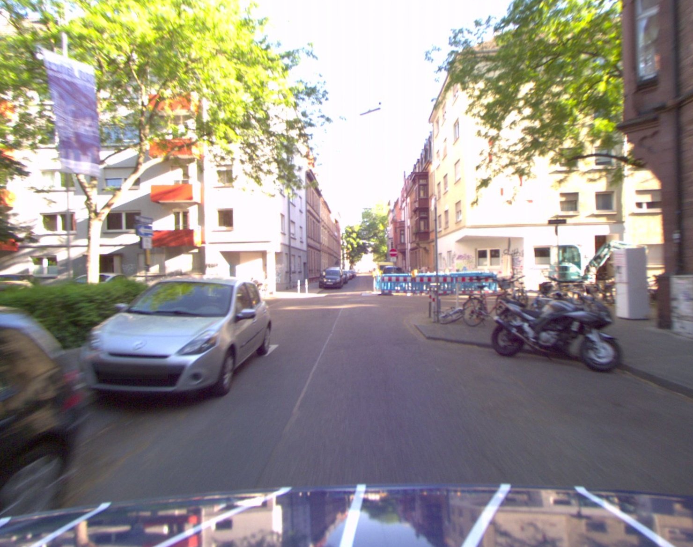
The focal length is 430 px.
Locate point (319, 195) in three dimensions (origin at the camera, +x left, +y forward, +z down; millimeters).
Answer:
(3386, 54244, -9867)

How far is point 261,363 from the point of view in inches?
314

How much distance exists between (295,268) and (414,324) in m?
24.0

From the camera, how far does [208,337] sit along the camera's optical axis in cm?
537

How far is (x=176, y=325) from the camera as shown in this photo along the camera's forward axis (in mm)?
5656

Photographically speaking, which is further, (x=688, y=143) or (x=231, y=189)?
(x=231, y=189)

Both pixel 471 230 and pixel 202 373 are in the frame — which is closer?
pixel 202 373

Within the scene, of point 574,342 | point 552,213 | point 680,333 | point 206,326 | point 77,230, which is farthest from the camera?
point 77,230

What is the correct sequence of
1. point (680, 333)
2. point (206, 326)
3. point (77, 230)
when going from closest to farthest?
1. point (206, 326)
2. point (680, 333)
3. point (77, 230)

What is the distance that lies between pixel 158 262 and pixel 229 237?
189 inches

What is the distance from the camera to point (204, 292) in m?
6.45

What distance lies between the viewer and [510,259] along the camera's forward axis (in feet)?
84.9

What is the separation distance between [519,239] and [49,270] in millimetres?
29692

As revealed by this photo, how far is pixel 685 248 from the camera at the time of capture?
822 cm

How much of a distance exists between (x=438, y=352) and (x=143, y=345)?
531cm

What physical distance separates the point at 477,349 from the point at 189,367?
5.43m

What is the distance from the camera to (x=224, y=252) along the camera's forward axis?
27453 mm

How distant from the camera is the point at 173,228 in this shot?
2622cm

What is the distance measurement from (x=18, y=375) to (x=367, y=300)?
1786 cm

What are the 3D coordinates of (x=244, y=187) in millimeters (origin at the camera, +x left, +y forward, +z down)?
(5778, 24404, -4899)

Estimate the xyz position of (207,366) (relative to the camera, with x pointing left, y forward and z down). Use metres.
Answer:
(1.61, 5.04, 1.08)

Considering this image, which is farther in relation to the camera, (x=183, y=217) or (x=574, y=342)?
(x=183, y=217)

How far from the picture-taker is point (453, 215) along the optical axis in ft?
98.9
